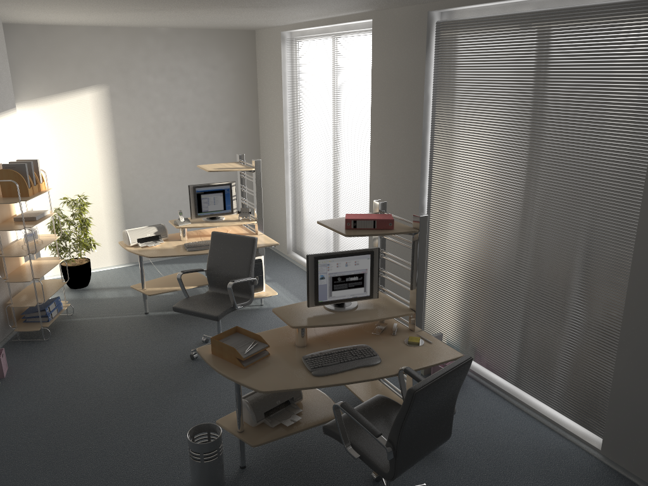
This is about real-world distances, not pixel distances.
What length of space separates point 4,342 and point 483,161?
4.68m

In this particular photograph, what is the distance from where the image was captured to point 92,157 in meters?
6.94

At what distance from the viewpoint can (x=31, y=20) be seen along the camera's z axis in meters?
5.80

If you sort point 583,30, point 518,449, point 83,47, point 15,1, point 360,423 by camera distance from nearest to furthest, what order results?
point 360,423
point 583,30
point 518,449
point 15,1
point 83,47

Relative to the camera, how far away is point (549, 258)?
3.95 metres

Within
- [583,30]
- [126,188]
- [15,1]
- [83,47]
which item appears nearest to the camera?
[583,30]

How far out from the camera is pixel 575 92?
11.7ft

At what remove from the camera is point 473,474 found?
3.59 metres

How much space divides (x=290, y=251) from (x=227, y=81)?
2.44m

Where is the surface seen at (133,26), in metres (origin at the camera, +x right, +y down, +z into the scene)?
(-2.26, -2.57, 6.66)

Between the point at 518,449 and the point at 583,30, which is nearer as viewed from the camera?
the point at 583,30

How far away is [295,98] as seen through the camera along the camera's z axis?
22.8ft

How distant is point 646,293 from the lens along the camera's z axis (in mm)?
3289

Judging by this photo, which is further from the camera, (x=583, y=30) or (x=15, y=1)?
(x=15, y=1)

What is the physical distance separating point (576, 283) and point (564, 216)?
459 millimetres

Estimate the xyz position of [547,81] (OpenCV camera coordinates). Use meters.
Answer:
(1.49, -1.07, 3.74)

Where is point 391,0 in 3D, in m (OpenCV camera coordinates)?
(0.52, -1.88, 4.37)

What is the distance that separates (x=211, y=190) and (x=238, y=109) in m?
2.03

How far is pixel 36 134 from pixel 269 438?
4983 mm

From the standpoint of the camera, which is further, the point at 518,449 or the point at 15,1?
the point at 15,1

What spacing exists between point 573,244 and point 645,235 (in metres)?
0.55

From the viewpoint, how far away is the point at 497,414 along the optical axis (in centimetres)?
422

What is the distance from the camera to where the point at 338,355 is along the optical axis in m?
3.56
